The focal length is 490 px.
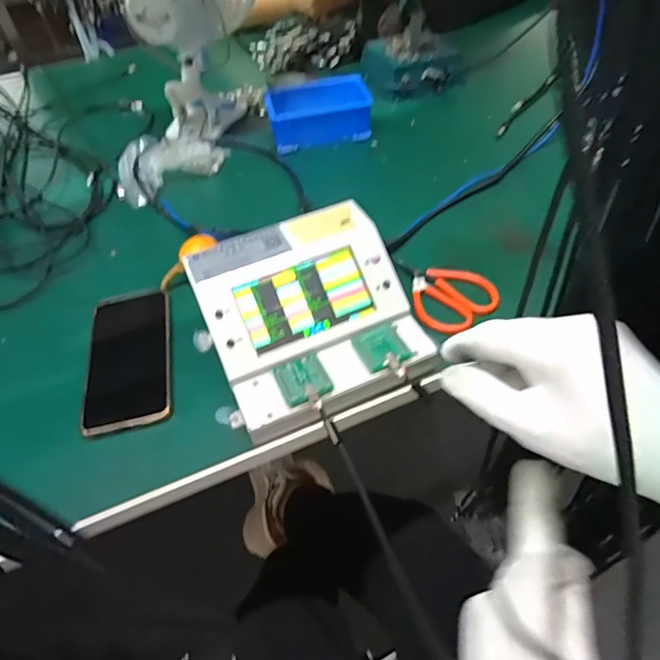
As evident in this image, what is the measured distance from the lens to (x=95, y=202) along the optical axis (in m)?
0.62

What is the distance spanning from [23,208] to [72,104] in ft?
1.00

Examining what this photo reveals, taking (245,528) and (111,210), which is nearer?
(111,210)

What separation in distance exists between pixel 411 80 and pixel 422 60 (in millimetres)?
33

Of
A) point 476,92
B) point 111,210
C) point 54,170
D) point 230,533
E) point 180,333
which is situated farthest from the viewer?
point 230,533

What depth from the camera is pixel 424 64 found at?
29.91 inches

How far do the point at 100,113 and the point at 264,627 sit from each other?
31.71 inches

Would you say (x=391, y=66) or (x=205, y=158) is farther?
(x=391, y=66)

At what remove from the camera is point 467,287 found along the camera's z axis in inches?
19.05

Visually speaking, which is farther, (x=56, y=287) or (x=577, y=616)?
(x=56, y=287)

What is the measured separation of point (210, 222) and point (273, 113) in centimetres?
17.5

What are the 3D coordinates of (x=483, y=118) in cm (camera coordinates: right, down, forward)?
(22.7, -31.2, 71.5)

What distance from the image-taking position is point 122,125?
0.79 metres

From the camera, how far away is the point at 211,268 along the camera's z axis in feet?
1.35

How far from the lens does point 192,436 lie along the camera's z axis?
0.40 m

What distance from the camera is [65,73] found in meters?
0.92

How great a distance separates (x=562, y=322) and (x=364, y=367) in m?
0.17

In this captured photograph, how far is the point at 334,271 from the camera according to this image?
0.43 meters

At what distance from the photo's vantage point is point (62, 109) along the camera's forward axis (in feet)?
2.70

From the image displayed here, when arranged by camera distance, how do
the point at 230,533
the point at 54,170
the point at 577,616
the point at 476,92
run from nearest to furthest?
the point at 577,616 < the point at 54,170 < the point at 476,92 < the point at 230,533

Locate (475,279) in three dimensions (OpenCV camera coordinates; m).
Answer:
(0.146, -0.051, 0.486)

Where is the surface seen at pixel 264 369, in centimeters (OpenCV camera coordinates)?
(-5.4, 3.3, 40.3)
